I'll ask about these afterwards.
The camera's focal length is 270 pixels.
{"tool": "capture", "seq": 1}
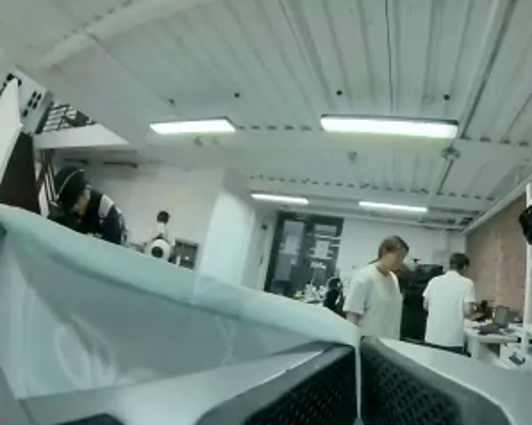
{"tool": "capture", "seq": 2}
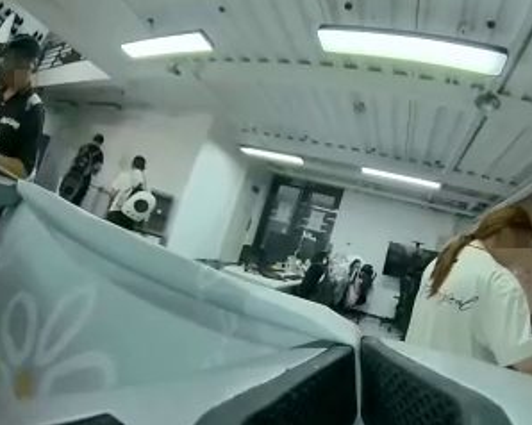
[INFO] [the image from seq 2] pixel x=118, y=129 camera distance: 5.4 m
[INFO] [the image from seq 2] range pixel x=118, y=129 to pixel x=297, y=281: 4.8 m
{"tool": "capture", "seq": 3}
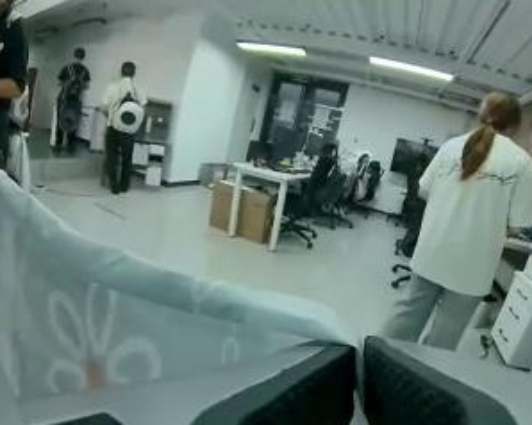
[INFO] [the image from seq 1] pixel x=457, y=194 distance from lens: 3.8 m
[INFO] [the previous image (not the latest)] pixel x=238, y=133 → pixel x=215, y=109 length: 0.7 m
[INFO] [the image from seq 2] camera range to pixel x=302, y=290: 2.7 m
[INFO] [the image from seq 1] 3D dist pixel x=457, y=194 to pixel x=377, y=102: 2.7 m
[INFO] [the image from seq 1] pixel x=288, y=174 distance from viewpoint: 5.0 m
